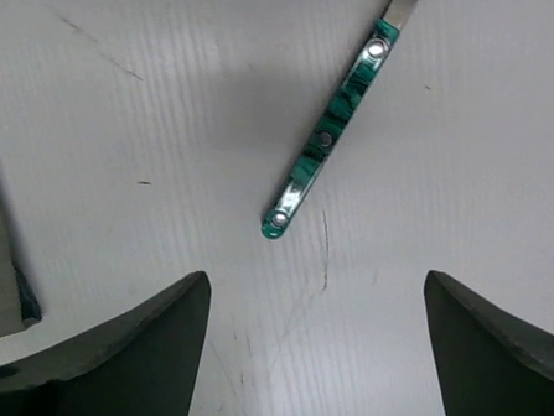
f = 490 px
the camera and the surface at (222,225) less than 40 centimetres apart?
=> yes
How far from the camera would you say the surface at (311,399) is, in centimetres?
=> approximately 28.5 centimetres
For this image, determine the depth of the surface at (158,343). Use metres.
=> approximately 0.104 metres
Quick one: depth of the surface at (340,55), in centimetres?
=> approximately 22.4 centimetres
